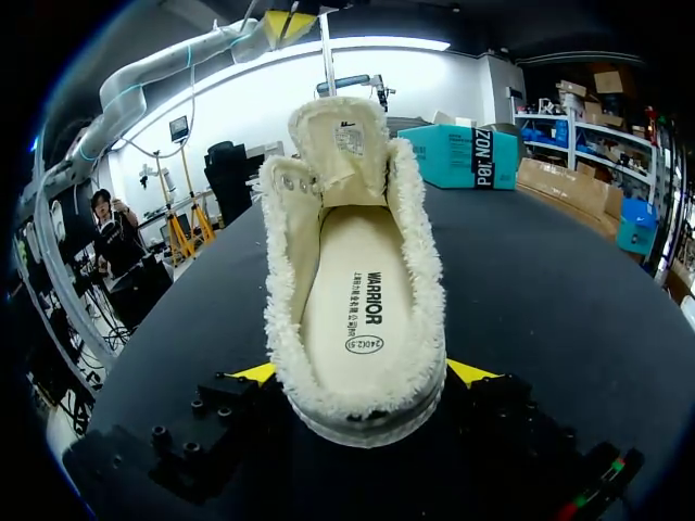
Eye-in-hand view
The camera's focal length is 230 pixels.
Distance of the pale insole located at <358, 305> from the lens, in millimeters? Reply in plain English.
In camera coordinates, the pale insole located at <358, 305> has a depth of 105 mm.
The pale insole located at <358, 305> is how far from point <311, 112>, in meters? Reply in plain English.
In the real scene, point <311, 112> and the pale insole located at <358, 305> are separated by 0.110 m, point to point.
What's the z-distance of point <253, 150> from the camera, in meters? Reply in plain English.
The distance from the camera to point <253, 150> is 2.643 m.
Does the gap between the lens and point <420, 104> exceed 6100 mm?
no
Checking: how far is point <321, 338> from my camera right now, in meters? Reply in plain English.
Looking through the camera, point <321, 338> is about 0.092 m away.
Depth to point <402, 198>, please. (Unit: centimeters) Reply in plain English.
The estimated depth of point <402, 198> from the camera is 10.0 cm.
